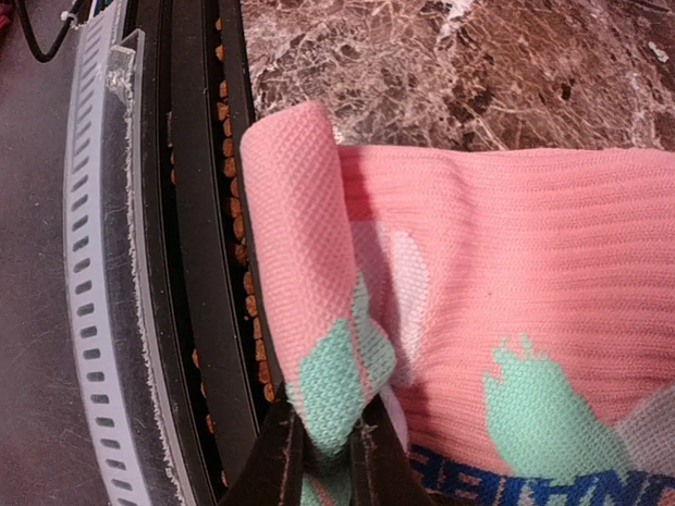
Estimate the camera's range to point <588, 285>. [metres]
0.069 m

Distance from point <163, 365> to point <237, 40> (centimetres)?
13.3 cm

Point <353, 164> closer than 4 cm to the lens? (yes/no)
no

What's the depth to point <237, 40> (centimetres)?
13.1 cm

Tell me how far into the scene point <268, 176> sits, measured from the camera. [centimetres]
7.3 cm

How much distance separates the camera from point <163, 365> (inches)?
5.1 in

